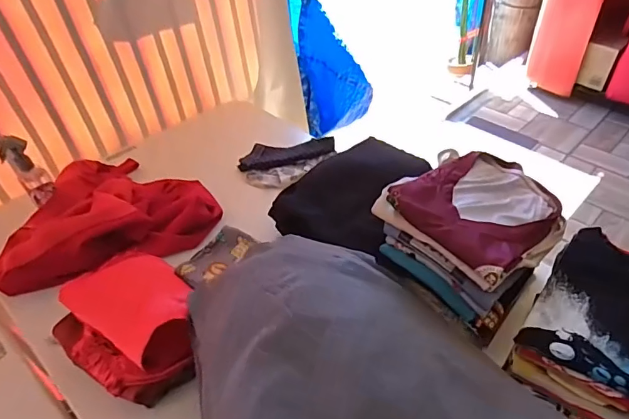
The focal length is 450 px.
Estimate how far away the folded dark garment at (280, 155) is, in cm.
107.0
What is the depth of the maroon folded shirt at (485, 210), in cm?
66.8
